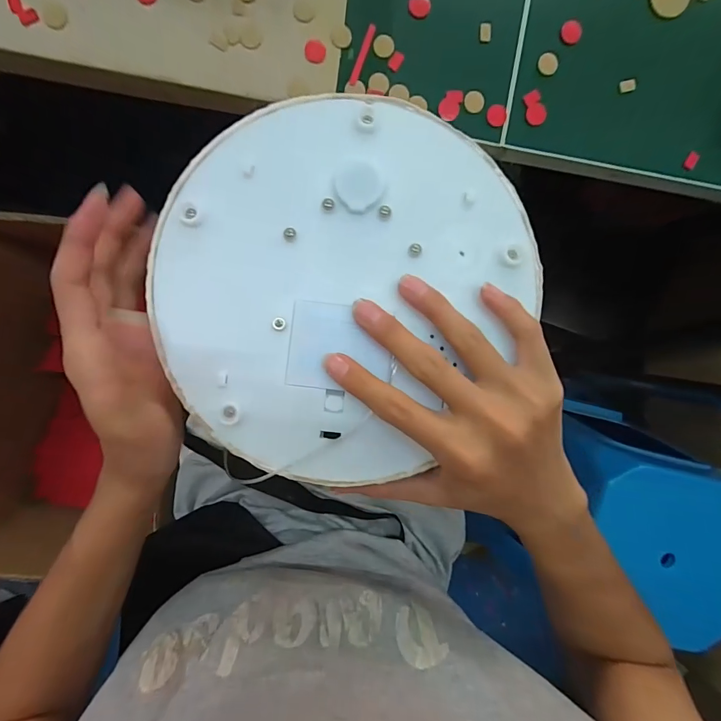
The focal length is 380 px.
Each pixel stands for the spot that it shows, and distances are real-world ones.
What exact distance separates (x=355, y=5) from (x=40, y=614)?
44.9 cm

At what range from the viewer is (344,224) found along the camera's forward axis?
0.702 feet

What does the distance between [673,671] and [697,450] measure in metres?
0.66

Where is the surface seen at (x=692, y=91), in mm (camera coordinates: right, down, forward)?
(233, -189, 283)

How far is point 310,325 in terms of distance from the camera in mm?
211

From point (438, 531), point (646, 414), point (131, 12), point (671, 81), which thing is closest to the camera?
point (131, 12)

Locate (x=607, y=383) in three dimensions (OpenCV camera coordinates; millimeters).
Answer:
(593, 57, 951)

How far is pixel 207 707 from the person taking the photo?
18.3 centimetres

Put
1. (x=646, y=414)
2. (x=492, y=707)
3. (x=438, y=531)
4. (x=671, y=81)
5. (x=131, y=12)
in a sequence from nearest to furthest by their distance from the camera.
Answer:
(x=492, y=707) < (x=131, y=12) < (x=671, y=81) < (x=438, y=531) < (x=646, y=414)

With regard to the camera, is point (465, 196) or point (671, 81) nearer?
point (465, 196)

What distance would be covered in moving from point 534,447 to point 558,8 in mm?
295

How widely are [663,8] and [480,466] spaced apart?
34.3cm

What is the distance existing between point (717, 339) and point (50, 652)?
103.8 cm

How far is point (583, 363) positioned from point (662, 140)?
80.7 cm

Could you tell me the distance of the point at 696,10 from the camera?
0.919 feet

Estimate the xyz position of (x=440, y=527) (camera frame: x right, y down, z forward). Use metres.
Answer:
(0.086, 0.183, 0.421)

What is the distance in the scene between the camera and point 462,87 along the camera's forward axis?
266mm

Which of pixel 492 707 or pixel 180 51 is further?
pixel 180 51

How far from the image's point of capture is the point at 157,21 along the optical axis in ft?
0.78

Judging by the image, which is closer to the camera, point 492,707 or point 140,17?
point 492,707

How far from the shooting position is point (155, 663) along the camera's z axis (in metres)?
0.21

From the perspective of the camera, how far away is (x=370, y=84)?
10.14 inches

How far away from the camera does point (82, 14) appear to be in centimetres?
23.2
